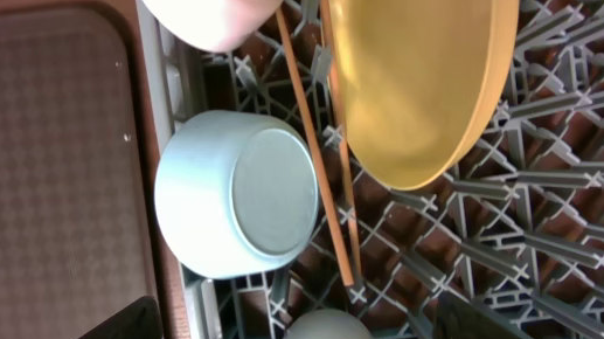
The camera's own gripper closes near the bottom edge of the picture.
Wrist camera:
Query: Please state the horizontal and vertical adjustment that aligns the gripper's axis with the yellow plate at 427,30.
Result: right: 7.5 cm; up: 6.4 cm
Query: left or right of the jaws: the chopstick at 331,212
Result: right
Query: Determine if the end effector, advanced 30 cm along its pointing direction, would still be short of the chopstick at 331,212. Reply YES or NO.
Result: NO
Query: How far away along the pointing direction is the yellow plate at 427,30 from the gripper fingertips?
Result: 15.3 cm
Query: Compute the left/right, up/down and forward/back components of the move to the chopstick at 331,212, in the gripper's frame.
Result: right: 2.7 cm; down: 4.9 cm; forward: 15.3 cm
